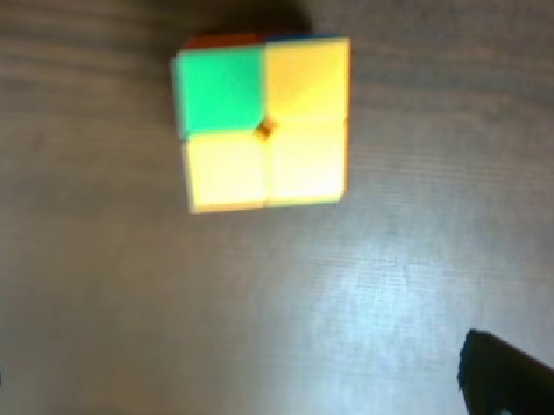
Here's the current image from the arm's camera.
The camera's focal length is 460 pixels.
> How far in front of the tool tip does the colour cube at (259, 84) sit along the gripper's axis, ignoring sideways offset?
6.6 cm.
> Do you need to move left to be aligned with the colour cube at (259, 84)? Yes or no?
No.
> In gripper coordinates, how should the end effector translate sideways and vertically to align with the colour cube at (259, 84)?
Right by 1.2 cm, then up by 4.4 cm.
